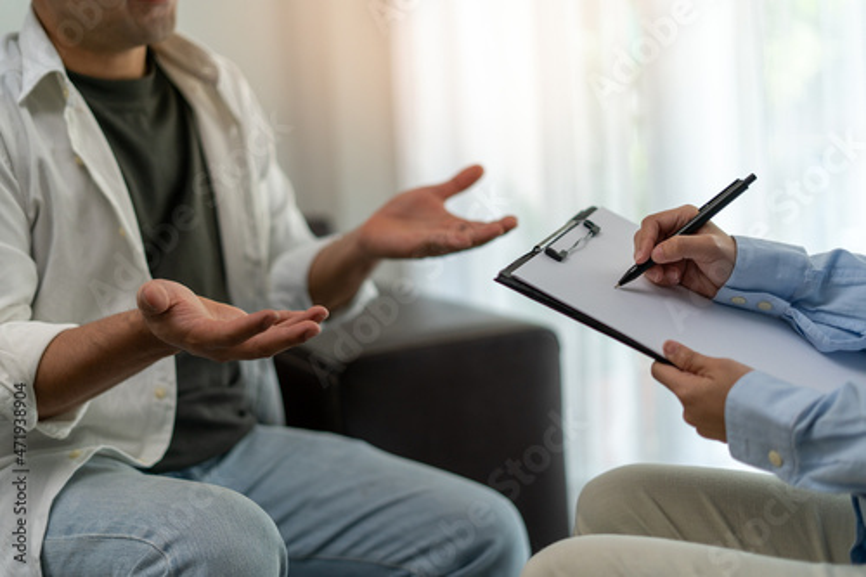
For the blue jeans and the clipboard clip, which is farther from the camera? The blue jeans
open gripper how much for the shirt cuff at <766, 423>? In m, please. Approx. 0.07m
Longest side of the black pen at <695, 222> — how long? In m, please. Approx. 0.15m
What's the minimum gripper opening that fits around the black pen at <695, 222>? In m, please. Approx. 0.01m
